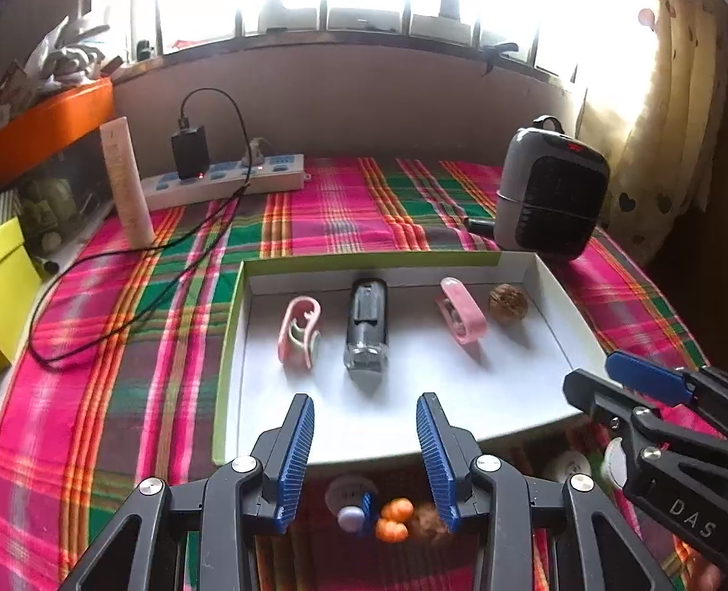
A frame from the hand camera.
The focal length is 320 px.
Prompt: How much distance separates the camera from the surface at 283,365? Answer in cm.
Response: about 19.6cm

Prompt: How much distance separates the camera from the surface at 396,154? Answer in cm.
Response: about 54.7cm

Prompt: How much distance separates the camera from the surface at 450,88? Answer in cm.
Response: about 47.9cm

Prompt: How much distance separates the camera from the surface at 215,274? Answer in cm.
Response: about 26.0cm

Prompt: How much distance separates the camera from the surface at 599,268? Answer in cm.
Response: about 31.5cm

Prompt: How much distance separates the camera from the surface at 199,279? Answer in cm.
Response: about 25.5cm

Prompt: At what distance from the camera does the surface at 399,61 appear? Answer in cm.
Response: about 43.9cm

